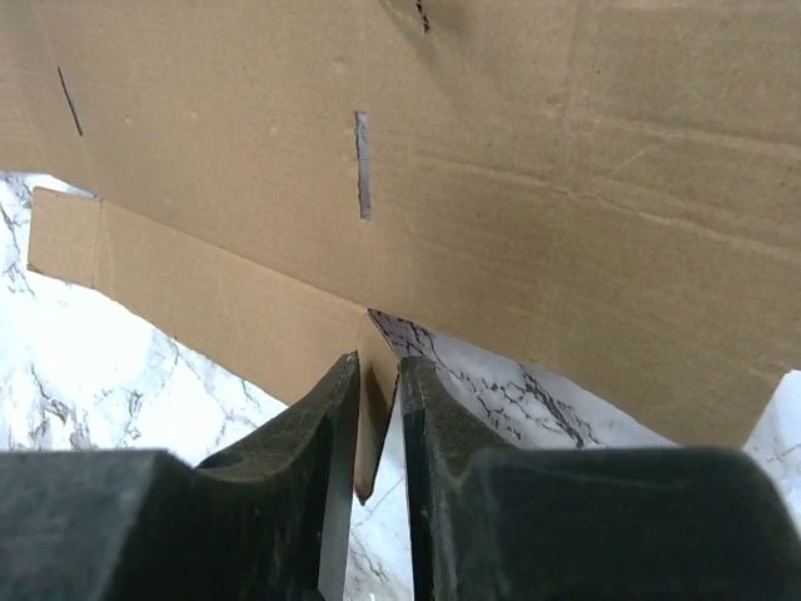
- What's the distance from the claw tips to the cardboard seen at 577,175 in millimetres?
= 77
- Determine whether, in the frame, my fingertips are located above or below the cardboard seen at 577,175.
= below
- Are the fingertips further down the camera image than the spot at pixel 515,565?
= no
